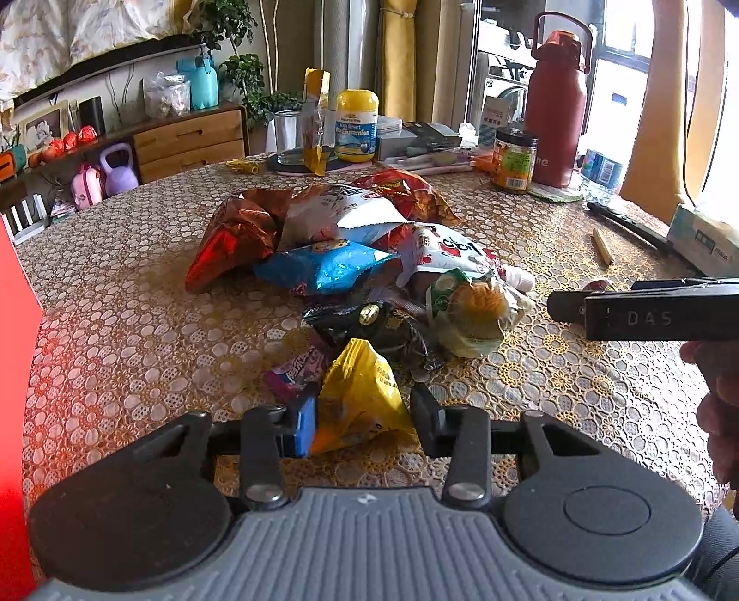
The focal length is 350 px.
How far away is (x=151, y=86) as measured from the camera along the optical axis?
105.0cm

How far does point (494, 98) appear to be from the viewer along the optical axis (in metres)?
0.49

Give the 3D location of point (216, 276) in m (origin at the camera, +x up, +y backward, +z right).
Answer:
(0.023, -0.238, -0.110)

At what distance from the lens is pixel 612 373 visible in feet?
0.61

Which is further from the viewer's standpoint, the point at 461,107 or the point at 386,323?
the point at 461,107

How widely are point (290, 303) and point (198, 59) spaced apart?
61.08 inches

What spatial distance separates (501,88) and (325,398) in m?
1.91

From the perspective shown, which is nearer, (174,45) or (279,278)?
(279,278)

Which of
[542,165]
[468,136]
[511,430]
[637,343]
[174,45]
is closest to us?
[511,430]

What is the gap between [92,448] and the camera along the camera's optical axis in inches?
5.29

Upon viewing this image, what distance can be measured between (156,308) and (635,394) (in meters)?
0.34

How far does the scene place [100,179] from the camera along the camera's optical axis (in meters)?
1.12

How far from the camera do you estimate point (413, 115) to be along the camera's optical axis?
1.44m

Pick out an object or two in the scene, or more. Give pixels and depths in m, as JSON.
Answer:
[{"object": "spout", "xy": [462, 252], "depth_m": 0.240}, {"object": "red foil bag", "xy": [231, 245], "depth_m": 0.229}, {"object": "blue packet", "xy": [328, 271], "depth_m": 0.198}, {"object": "patterned table", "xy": [139, 324], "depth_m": 0.212}, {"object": "yellow packet", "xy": [358, 393], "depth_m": 0.134}, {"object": "black packet", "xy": [384, 324], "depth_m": 0.175}]

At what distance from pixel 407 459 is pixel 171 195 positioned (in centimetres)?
43.9

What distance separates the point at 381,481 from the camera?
141 millimetres

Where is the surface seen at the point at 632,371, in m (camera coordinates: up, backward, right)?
(-0.045, -0.188, 0.188)

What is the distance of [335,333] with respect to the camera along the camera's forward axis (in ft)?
0.56
